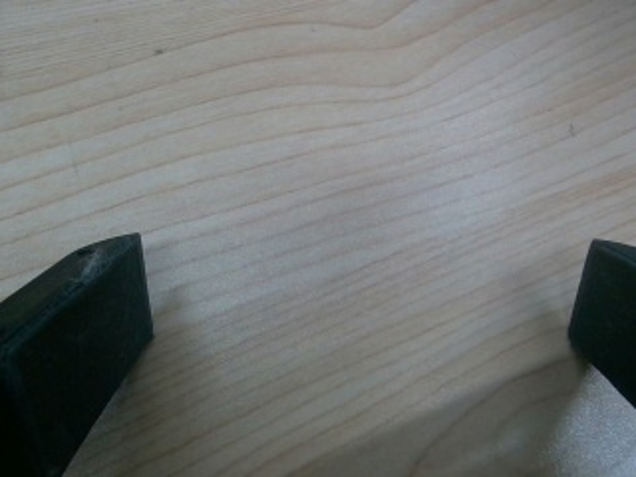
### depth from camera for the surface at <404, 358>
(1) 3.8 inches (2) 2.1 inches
1

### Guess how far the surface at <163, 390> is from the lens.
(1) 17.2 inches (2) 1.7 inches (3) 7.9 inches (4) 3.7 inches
4

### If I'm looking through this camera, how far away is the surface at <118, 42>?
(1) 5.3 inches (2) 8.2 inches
1

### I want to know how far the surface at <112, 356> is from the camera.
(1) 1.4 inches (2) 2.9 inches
2

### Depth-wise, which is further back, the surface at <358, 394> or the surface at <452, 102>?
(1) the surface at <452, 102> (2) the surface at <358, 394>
1

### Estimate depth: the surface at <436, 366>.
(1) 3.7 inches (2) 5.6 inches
1

